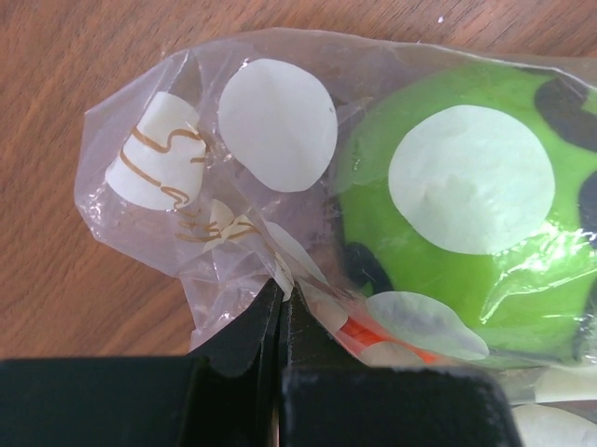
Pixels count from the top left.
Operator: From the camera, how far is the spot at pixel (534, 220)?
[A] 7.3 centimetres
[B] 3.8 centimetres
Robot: A
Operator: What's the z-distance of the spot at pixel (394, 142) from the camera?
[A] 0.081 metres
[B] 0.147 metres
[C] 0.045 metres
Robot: A
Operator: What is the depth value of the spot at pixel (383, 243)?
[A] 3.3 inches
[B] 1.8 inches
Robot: A
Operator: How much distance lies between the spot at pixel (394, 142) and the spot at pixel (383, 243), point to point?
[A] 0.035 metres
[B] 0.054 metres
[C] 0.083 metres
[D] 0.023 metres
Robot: D
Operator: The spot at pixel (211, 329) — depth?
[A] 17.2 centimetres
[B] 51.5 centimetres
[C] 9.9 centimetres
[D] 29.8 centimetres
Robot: A
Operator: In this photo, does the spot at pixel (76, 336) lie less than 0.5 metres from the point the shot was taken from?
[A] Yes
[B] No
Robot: A
